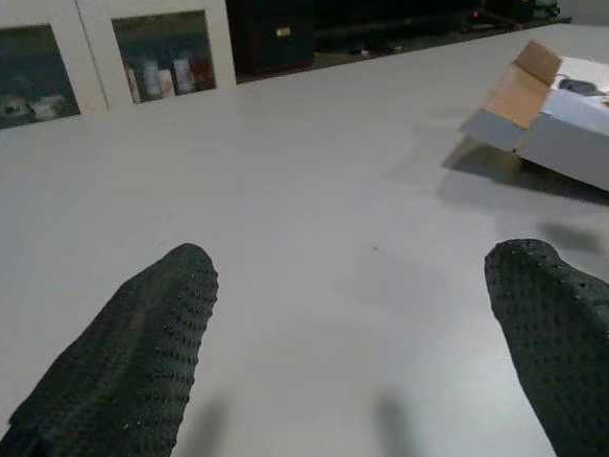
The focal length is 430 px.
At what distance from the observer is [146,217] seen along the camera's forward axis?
1.071 feet

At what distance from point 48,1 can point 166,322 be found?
1.000 metres

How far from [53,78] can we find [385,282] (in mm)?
924

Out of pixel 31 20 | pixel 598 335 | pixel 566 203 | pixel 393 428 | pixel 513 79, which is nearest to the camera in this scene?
pixel 598 335

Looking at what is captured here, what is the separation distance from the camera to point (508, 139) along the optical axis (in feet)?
1.069

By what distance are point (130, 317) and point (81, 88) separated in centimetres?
100.9

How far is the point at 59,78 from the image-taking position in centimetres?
89.8

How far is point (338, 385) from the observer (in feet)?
0.613

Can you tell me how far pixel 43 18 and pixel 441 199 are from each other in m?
0.885

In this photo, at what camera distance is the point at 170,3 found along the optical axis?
949 mm

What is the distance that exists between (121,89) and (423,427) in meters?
0.991

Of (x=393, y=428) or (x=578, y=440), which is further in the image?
(x=393, y=428)

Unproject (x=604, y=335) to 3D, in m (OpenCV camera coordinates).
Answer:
(0.044, 0.016, 0.061)

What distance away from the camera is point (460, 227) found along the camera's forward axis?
294mm

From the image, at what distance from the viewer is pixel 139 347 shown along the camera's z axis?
0.064 m

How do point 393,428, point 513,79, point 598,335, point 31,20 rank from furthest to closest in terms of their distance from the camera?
1. point 31,20
2. point 513,79
3. point 393,428
4. point 598,335

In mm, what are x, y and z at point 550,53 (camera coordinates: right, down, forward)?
(250, -178, 428)

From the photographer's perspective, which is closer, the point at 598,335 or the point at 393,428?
the point at 598,335

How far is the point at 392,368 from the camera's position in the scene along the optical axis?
0.633 feet

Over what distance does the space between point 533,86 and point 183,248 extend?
451 millimetres

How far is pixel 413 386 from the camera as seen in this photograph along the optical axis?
184mm

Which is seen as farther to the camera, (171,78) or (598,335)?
(171,78)

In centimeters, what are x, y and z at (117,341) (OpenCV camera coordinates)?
(-2.8, 1.7, 6.4)
